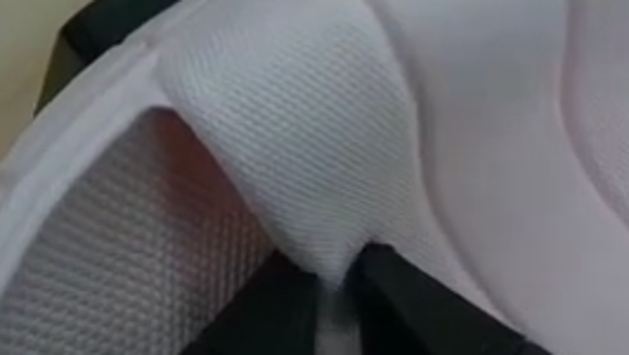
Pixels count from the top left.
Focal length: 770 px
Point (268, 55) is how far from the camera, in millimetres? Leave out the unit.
96
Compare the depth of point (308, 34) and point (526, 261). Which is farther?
point (526, 261)
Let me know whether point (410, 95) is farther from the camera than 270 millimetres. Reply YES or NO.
NO
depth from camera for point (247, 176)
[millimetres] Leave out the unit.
94
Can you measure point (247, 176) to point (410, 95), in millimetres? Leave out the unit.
29
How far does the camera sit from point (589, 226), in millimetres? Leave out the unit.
142
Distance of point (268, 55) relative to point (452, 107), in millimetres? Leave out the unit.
34
